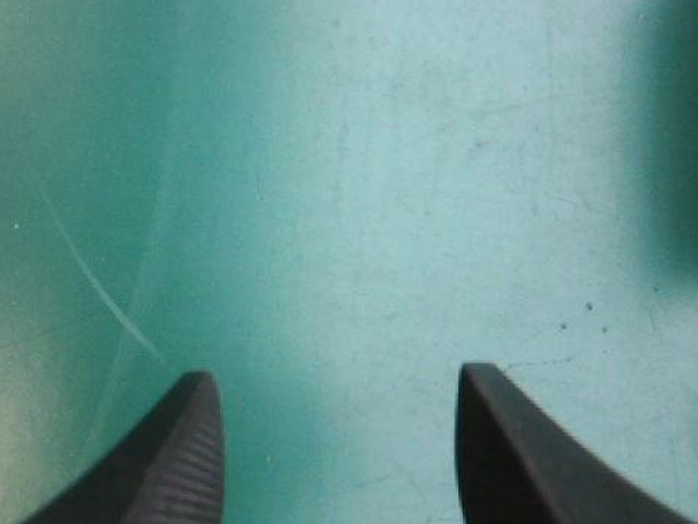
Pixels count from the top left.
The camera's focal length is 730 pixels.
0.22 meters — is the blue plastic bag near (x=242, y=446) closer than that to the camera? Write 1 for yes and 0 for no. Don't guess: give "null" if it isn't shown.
null
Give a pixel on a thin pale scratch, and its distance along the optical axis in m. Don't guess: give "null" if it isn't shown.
(x=100, y=288), 0.275 meters
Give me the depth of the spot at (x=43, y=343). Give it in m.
around 0.269 meters
